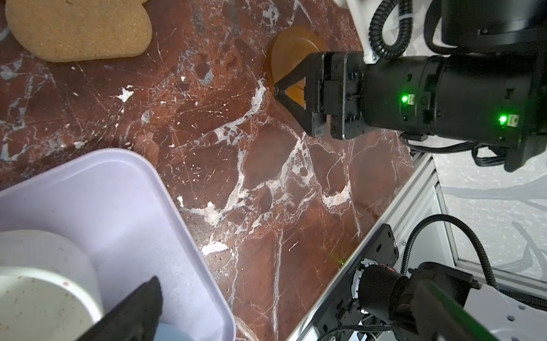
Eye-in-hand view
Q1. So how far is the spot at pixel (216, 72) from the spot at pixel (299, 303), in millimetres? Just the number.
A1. 282

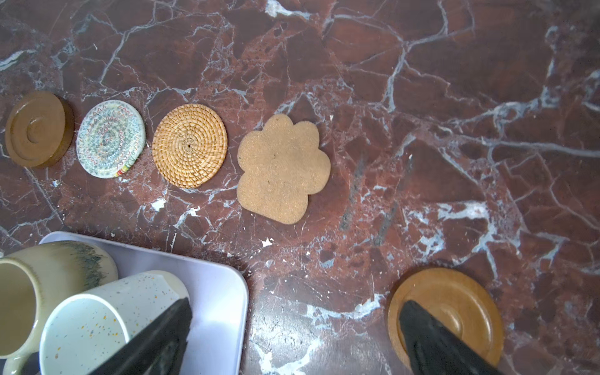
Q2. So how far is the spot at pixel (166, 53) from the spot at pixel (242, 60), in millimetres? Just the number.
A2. 116

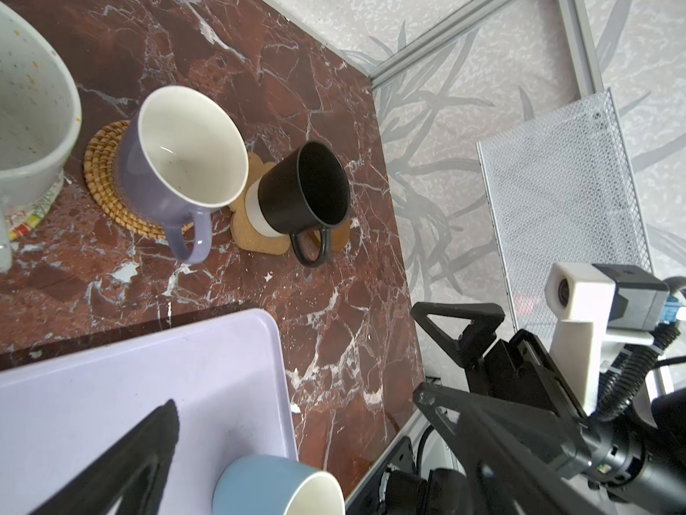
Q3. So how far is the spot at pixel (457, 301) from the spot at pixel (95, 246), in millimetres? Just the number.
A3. 685

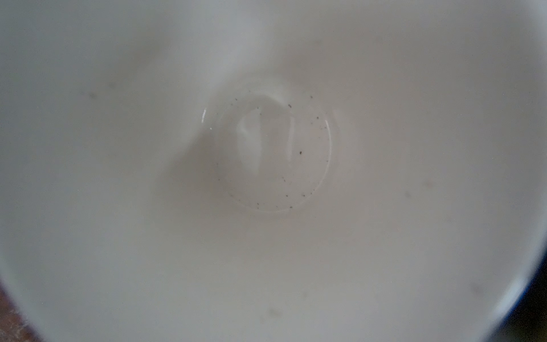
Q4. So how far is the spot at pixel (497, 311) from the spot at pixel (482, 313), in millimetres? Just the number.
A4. 10

